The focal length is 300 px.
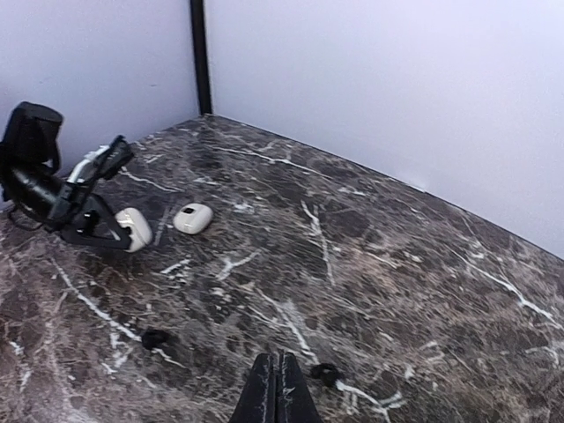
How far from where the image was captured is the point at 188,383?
0.24 metres

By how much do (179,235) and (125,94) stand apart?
18.57 inches

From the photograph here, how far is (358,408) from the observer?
0.735 feet

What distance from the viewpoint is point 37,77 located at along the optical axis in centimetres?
46.1

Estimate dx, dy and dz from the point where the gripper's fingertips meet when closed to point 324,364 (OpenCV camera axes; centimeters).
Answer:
(4.7, 9.0, 16.2)

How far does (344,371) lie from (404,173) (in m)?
0.41

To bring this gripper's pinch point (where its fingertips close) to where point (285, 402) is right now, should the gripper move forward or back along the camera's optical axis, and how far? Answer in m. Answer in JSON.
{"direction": "back", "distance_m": 0.029}

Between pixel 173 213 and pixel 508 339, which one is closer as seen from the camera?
pixel 508 339

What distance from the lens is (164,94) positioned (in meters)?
0.74

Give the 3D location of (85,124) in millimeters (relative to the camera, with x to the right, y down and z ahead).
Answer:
(-448, -208, 601)

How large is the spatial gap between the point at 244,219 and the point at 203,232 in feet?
0.21

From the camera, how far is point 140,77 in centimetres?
66.4

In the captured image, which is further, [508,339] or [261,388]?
[508,339]

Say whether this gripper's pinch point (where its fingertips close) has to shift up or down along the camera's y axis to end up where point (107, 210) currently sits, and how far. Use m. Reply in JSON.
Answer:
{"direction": "up", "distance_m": 0.054}

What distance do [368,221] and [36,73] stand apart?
0.71 m

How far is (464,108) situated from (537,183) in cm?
17.6

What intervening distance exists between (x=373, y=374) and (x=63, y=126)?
0.74 m

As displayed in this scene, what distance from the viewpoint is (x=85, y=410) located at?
207 mm

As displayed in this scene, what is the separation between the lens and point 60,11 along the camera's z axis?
431 millimetres

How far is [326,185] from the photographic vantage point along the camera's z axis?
0.51 metres

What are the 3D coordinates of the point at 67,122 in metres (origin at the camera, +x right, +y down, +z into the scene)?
(-0.474, -0.207, 0.562)

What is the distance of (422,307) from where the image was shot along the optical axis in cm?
30.6

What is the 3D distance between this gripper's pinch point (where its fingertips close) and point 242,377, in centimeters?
19.1

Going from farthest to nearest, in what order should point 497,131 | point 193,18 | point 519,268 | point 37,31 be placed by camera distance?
point 193,18 > point 37,31 > point 497,131 > point 519,268

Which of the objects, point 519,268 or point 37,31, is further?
point 37,31

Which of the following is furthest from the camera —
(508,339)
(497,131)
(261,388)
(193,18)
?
(193,18)

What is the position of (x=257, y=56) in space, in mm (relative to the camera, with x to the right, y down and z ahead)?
(-37, -364, 645)
